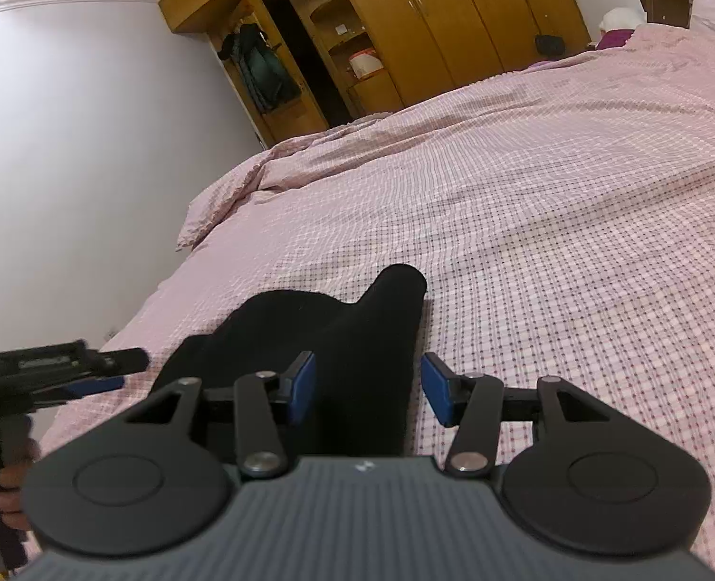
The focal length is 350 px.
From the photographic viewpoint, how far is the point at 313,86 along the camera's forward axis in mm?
2774

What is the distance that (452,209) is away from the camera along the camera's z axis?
38.8 centimetres

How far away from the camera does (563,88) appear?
0.65m

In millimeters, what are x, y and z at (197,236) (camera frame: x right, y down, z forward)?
(-494, -162, 1008)

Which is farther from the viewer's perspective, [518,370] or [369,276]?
[369,276]

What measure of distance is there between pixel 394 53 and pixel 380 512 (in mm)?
2775

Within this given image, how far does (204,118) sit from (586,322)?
3.09m

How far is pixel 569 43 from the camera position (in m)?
1.78

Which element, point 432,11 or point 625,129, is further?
point 432,11

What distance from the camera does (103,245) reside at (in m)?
1.54

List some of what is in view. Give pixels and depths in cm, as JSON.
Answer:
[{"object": "wardrobe", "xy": [456, 39], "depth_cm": 200.4}]

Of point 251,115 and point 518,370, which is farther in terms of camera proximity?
point 251,115

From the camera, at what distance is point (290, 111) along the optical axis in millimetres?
2806

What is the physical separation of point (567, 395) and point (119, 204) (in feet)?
7.25

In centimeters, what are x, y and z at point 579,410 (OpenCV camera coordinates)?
(5.6, 3.1, 7.3)

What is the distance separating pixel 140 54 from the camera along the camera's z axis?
1.88 meters

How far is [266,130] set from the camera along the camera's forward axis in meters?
3.17

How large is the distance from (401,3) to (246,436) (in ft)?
9.23
